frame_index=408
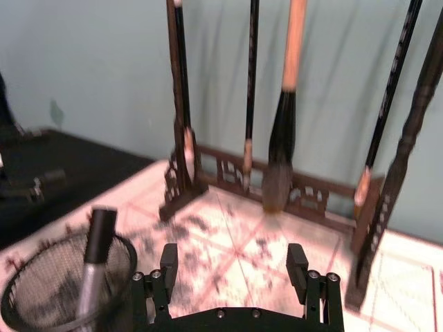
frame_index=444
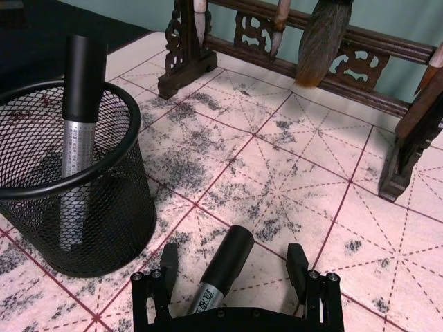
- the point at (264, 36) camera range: 26.1 cm.
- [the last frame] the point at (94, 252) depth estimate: 16.2 cm.
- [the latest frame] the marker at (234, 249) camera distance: 18.0 cm.
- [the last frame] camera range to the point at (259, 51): 26.9 cm.
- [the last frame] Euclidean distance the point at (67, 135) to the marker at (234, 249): 12.3 cm.
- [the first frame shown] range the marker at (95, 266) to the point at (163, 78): 34.6 cm.
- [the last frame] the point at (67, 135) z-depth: 15.2 cm.
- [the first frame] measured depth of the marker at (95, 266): 21.1 cm.
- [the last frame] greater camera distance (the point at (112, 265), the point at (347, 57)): The point at (347, 57).
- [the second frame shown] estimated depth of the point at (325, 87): 24.9 cm.
